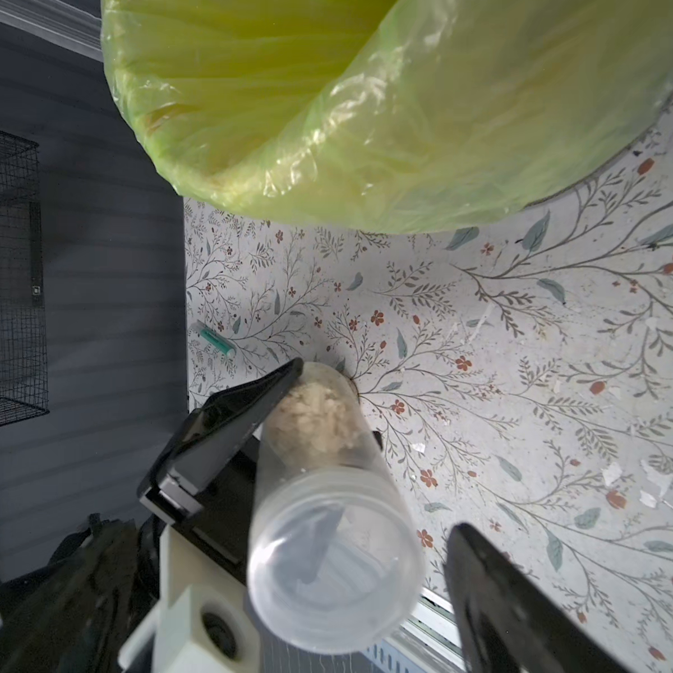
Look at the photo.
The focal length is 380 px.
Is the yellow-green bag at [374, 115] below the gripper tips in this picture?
no
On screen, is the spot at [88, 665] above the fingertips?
no
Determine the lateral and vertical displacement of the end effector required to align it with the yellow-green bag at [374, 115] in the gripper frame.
right 2.0 cm; up 9.1 cm
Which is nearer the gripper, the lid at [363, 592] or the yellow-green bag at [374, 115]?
the lid
